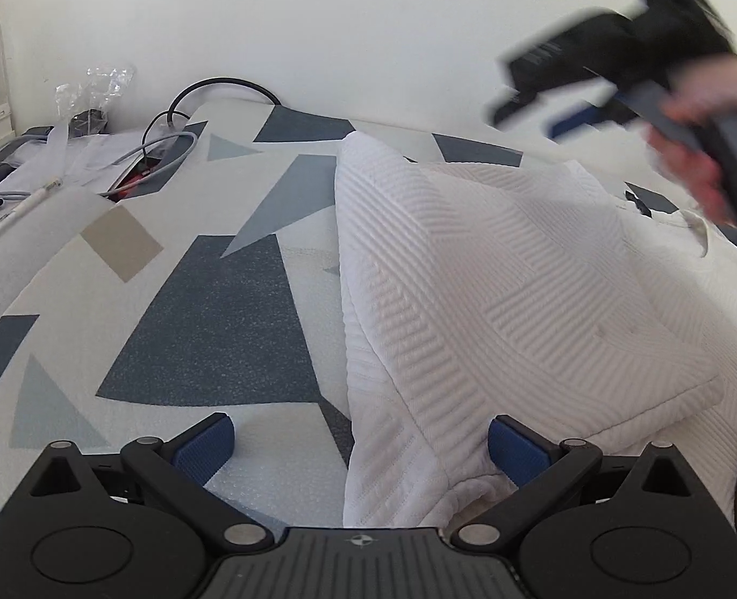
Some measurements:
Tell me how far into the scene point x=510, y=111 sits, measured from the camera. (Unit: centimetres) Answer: 23.3 cm.
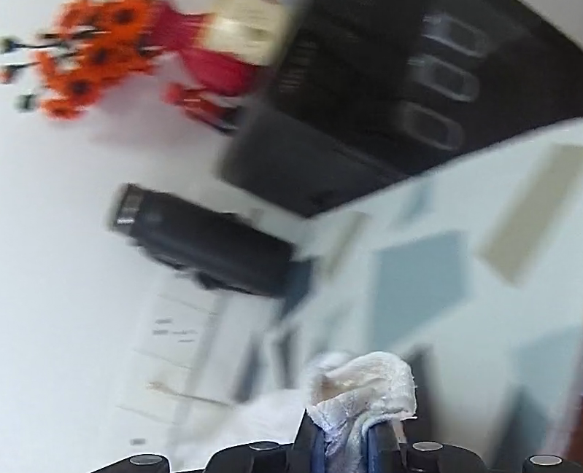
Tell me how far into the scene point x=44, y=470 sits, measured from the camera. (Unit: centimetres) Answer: 70.5 cm.
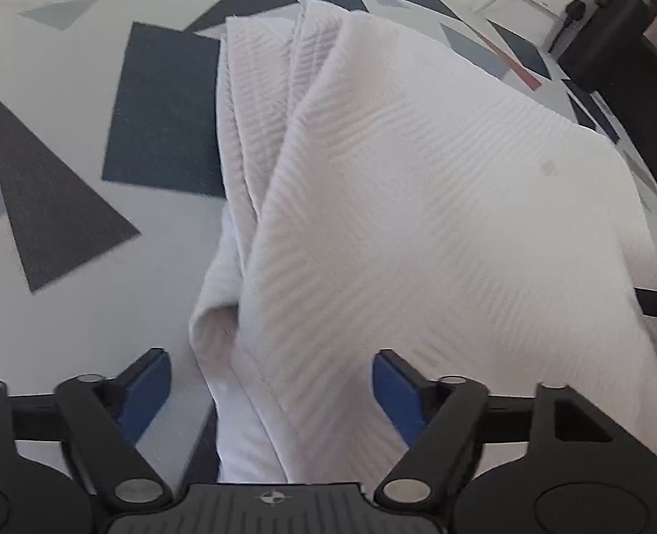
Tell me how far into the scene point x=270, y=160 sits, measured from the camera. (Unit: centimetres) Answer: 19.2 cm.
